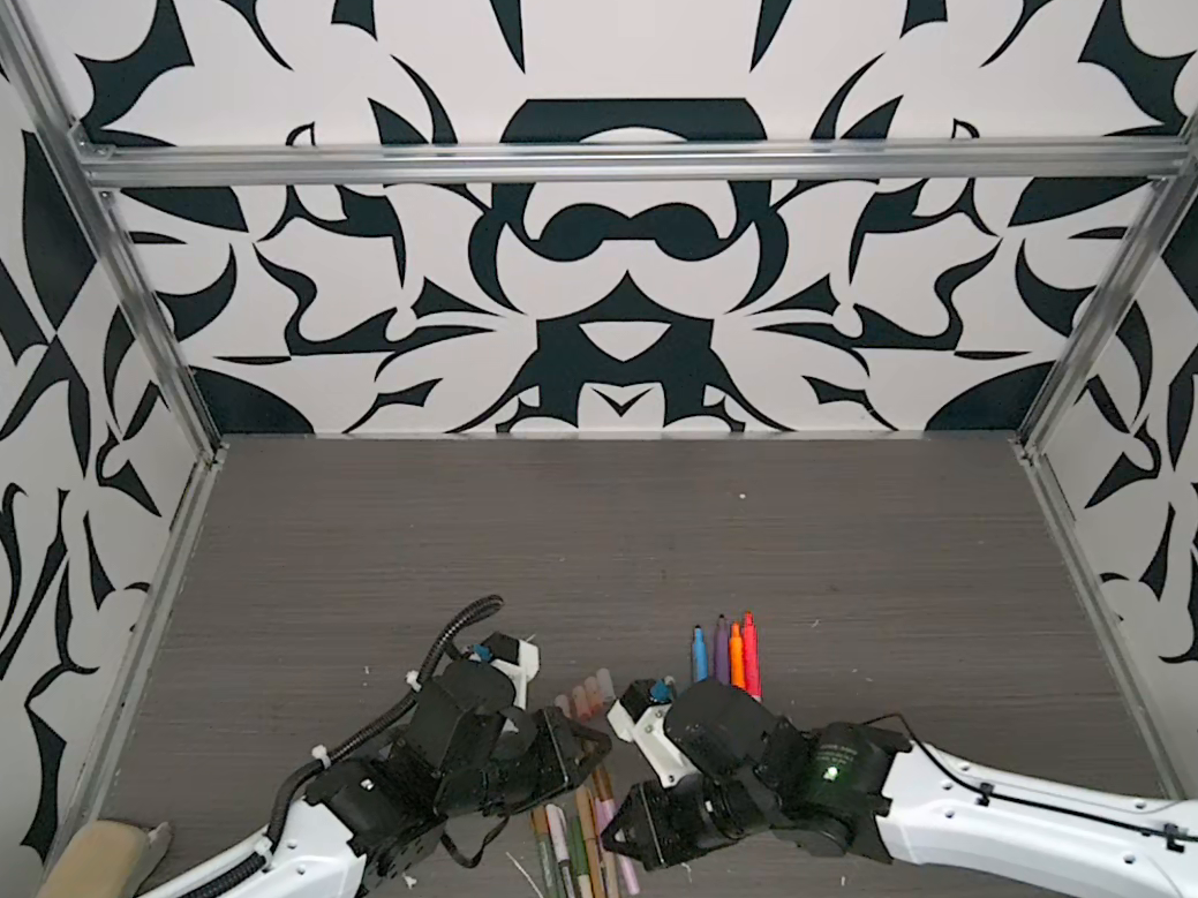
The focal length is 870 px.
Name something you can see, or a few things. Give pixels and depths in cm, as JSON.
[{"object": "green cap beige pen", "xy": [574, 837], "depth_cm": 86.4}]
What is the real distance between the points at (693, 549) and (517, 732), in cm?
45.4
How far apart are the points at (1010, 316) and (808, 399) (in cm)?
27.1
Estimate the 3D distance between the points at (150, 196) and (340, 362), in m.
0.289
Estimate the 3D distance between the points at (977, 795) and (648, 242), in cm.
74.7
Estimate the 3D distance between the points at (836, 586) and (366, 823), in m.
0.686
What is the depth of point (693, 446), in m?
1.255
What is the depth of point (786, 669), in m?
1.003
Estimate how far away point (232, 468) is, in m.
1.225
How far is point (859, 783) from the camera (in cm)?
56.4
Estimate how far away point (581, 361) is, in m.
1.174
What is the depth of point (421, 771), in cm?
62.0
